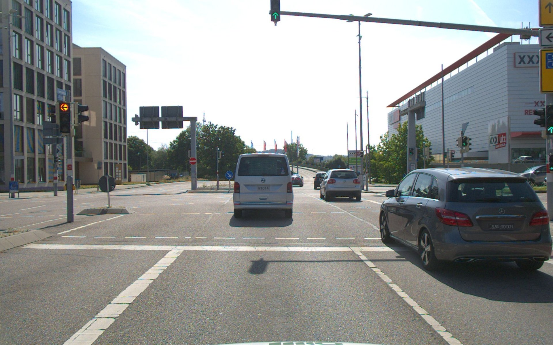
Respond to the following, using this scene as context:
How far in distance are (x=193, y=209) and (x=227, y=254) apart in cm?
981

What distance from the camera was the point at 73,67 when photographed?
70.3 metres

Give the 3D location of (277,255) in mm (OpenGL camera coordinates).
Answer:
(-58, -1464, -8356)

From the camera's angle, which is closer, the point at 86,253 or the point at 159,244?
the point at 86,253

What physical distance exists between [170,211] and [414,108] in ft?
72.1

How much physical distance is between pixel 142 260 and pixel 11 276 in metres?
1.92

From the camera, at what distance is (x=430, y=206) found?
7078 millimetres

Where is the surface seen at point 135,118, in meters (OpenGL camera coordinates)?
(-12.26, 4.11, -39.16)

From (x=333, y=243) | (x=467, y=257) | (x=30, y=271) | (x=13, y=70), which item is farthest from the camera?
(x=13, y=70)

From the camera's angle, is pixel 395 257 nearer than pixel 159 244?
Yes

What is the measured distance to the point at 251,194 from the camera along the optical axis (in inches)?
530

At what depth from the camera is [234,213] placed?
52.1 ft

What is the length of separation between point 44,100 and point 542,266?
65.1 metres

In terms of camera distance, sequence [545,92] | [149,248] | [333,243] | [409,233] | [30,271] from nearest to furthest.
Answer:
[30,271] < [409,233] < [149,248] < [333,243] < [545,92]

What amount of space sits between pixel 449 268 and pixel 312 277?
6.35 feet

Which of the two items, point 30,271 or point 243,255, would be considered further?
point 243,255

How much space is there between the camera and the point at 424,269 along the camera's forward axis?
708 cm

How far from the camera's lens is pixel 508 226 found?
6223mm

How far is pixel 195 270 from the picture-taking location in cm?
700

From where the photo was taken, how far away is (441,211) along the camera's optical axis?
668 cm

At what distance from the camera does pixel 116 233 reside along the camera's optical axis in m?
10.8

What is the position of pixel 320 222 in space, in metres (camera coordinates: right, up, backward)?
(1.14, -1.44, -13.28)

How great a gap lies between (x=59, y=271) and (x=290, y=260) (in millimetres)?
3582
